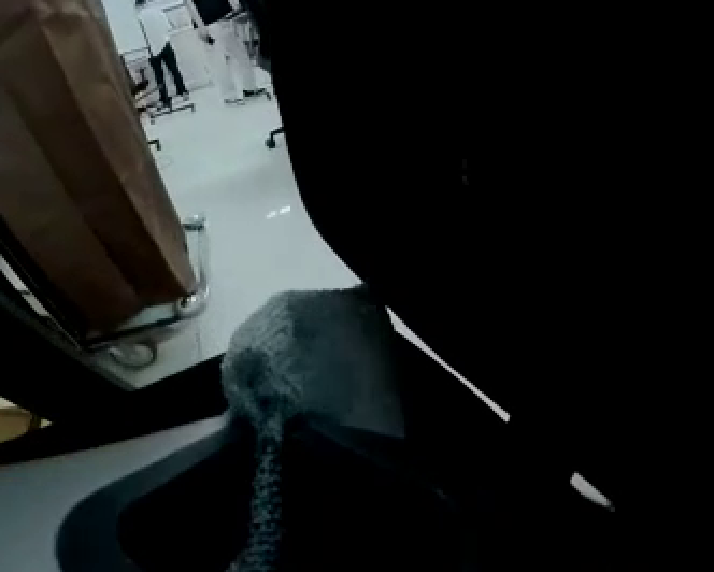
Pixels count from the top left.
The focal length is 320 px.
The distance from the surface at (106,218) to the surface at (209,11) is 2.660 m.
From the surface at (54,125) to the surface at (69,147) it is 0.047 m.
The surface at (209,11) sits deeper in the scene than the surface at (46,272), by 1.483 m.
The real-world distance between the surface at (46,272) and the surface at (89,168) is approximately 0.237 m.
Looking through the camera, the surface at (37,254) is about 0.425 m away.
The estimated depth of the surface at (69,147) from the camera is 0.383 m.
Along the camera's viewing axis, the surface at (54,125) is 0.346 m out.
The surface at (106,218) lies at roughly 0.500 m from the camera.
